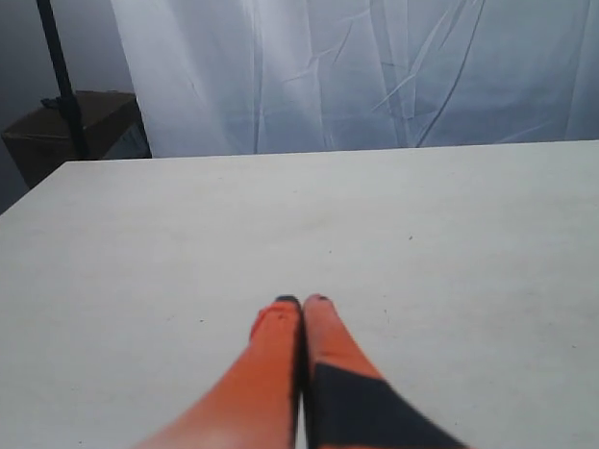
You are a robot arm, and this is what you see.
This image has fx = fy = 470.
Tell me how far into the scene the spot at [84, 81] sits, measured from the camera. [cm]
The distance between the lens and the spot at [84, 81] is 96.4 centimeters.
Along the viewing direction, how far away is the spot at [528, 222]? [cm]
The estimated depth of the spot at [528, 222] from the camera is 50.0 centimeters.
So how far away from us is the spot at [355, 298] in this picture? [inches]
The range from the camera to the spot at [355, 298] is 16.6 inches.
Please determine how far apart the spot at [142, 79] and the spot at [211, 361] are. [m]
In the real scene, the spot at [142, 79] and the spot at [211, 361] are separated by 0.575 meters, point to point.
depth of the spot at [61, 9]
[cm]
The depth of the spot at [61, 9] is 87.4 centimeters.
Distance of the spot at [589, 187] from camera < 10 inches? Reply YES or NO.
NO
